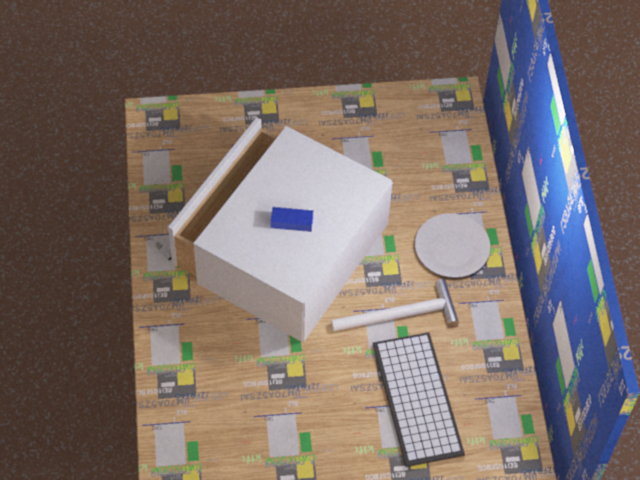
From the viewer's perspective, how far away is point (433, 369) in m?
3.30

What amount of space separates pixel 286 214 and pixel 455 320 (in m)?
0.45

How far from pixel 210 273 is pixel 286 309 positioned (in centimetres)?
20.1

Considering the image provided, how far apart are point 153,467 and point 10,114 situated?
164.6cm

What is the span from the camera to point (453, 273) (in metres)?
3.43

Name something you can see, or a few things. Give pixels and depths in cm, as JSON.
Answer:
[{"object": "plate", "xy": [452, 245], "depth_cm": 348.8}, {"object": "hammer", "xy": [405, 311], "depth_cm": 336.9}]

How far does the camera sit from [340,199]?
131.78 inches

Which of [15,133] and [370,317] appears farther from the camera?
[15,133]

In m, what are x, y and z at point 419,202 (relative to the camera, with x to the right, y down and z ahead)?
(0.234, -0.088, 3.554)

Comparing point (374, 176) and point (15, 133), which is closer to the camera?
point (374, 176)

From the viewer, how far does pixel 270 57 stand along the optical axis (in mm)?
4609

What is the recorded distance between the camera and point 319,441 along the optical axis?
3221 millimetres

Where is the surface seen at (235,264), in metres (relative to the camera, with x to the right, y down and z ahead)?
(-0.182, 0.053, 3.251)

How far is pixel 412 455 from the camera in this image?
3190 mm

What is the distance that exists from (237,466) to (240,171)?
2.314 ft

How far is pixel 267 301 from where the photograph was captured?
10.800ft

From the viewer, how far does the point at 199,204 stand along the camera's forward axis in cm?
337.8

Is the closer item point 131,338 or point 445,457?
point 445,457
